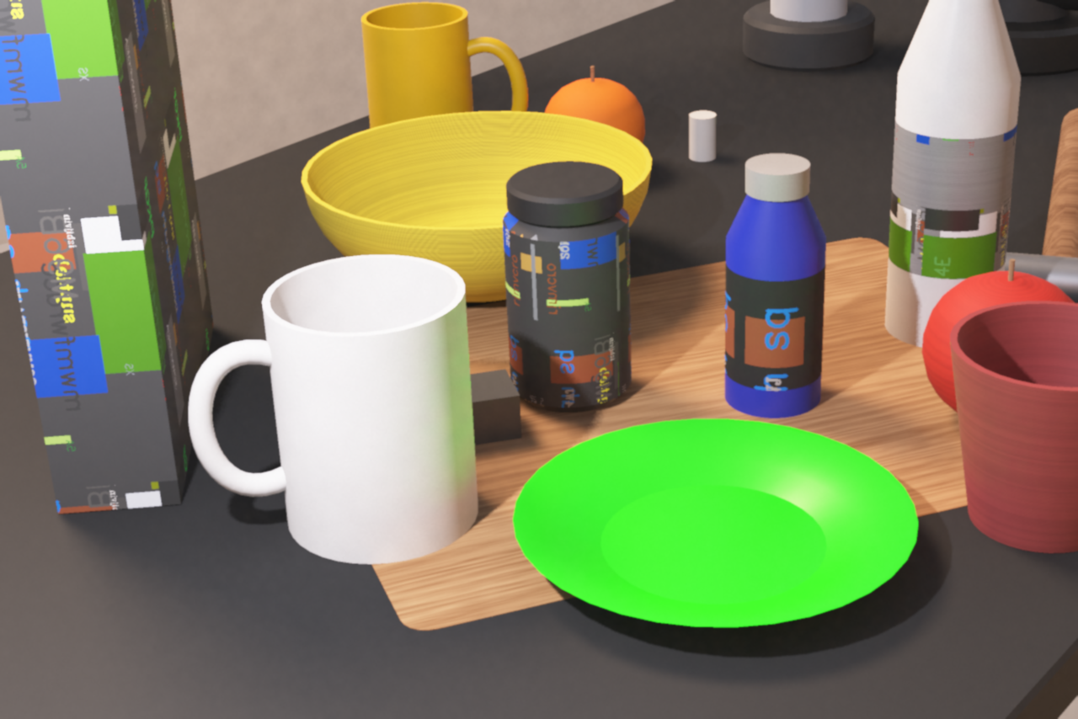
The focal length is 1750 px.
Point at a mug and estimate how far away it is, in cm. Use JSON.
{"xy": [360, 407], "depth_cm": 71.1}
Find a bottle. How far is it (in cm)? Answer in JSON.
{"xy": [775, 292], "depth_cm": 81.9}
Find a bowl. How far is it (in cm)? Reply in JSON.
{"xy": [453, 185], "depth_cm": 108.5}
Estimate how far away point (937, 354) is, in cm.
81.3
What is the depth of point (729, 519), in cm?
75.8
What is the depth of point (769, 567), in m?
0.722
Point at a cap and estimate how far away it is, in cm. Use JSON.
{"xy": [702, 135], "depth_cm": 117.8}
